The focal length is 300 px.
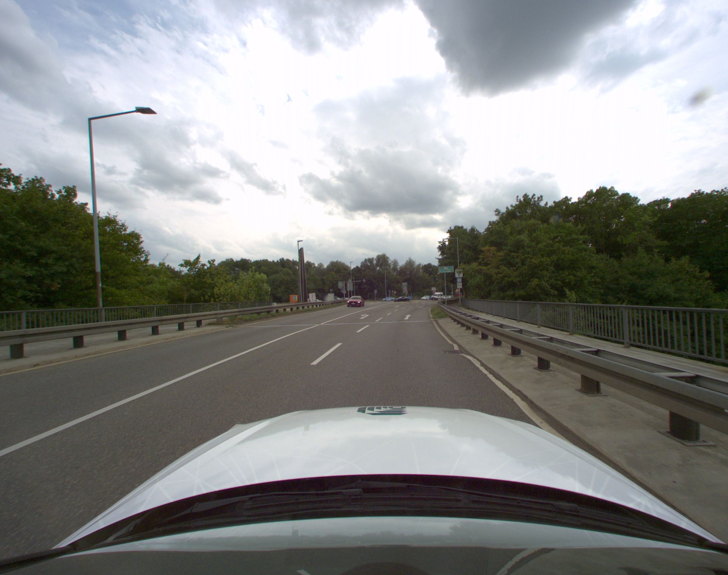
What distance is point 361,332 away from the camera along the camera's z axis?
12359 millimetres

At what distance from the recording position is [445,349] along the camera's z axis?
27.4 feet

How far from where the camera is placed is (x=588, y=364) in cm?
366

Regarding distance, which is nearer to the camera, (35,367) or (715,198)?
(35,367)

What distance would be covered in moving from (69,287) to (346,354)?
13.4 metres

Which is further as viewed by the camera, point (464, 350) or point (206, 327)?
point (206, 327)

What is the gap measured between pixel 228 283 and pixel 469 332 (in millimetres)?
22065

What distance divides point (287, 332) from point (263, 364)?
544 cm

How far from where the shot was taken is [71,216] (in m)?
16.1

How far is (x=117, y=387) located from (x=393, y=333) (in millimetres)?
8474

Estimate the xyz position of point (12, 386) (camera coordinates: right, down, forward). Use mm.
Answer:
(-5985, 1670, 5361)

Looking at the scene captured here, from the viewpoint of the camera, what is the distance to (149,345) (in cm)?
939

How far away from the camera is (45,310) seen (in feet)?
40.2

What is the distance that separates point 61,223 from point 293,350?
1247 centimetres

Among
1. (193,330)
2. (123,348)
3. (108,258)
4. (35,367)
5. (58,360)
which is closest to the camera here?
(35,367)

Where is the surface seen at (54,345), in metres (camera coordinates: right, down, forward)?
(-8.94, 1.68, 9.06)

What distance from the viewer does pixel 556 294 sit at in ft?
82.9

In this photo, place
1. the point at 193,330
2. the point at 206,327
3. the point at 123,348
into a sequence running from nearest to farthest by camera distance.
the point at 123,348 → the point at 193,330 → the point at 206,327

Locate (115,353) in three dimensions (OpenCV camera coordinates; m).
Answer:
(-6.50, 1.72, 8.13)

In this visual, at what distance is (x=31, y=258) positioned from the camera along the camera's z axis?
38.5 ft

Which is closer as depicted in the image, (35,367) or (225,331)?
(35,367)

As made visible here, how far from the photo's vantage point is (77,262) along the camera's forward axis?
12.7 meters

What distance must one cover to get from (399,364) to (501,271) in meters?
23.1
